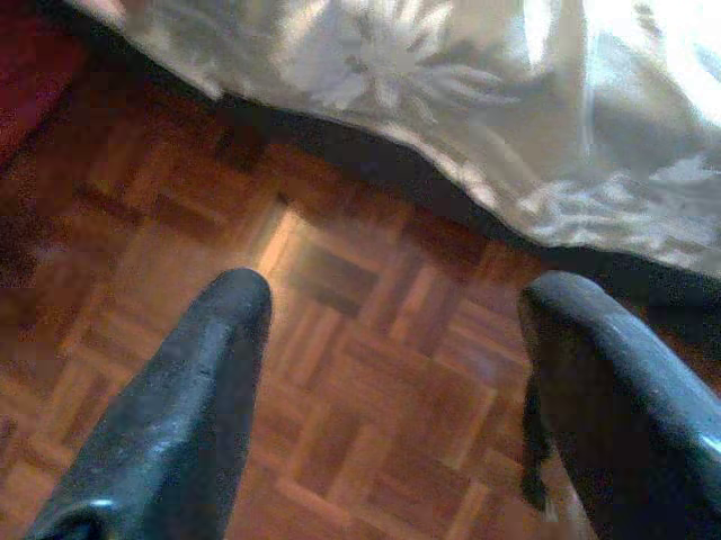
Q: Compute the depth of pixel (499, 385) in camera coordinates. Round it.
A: Approximately 27 in.
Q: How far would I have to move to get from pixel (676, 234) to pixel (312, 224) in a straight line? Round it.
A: The distance is about 19 in.
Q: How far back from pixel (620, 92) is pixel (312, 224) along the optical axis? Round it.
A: Pixel (312, 224) is farther by 17 in.
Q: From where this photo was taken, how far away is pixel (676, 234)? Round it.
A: 15 in from the camera.
